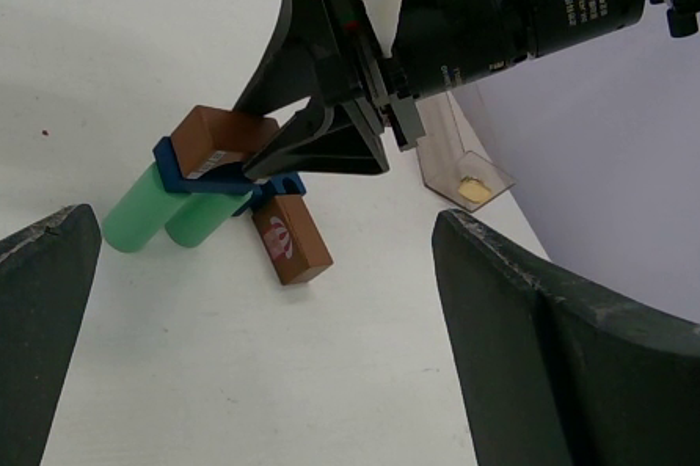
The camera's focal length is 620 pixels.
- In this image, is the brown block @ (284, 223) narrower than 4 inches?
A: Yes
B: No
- A: Yes
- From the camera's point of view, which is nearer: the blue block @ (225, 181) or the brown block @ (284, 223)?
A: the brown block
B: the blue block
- B: the blue block
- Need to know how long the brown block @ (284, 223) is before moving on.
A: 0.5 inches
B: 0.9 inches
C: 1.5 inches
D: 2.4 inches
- D: 2.4 inches
